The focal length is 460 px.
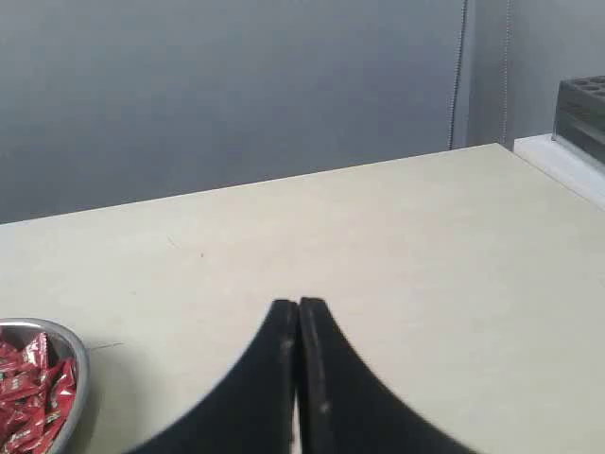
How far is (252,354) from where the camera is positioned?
87mm

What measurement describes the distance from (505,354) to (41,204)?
2.911ft

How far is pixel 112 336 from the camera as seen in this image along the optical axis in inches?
16.69

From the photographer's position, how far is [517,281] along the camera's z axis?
0.428 meters

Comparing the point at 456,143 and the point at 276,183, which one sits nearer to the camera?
the point at 276,183

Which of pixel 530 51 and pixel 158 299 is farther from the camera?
pixel 530 51

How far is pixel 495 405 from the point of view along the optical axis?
1.053 feet

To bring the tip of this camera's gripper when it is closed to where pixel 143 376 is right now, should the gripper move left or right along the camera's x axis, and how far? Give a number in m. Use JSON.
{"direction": "left", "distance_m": 0.127}

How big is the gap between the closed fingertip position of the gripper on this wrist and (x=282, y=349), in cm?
3.2

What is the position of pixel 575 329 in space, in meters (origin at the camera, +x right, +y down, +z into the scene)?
(0.217, 0.096, 0.372)

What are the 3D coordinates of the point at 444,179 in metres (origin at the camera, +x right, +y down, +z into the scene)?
(0.192, -0.038, 0.624)

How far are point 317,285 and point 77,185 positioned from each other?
66.5 cm

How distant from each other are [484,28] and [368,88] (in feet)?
0.843

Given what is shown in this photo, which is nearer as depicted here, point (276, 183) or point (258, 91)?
point (276, 183)

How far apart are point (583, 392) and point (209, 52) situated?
0.767m

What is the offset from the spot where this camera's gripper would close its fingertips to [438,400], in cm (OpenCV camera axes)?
(9.7, 10.3, 20.9)

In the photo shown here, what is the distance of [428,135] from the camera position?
1.020m

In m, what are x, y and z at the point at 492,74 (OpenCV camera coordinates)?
(0.404, -0.280, 0.986)

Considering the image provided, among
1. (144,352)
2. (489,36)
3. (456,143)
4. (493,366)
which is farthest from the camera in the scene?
(456,143)

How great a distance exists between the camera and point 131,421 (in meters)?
0.344

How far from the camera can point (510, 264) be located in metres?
0.451

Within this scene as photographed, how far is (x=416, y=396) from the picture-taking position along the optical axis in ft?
1.095

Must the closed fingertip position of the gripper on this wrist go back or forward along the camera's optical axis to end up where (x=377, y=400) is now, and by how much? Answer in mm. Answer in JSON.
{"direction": "back", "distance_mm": 47}

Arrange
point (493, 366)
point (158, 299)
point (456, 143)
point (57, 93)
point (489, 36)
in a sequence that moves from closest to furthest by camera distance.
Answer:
point (493, 366) < point (158, 299) < point (57, 93) < point (489, 36) < point (456, 143)

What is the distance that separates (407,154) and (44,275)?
751 mm

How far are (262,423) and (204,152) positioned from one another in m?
0.909

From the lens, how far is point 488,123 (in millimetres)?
1034
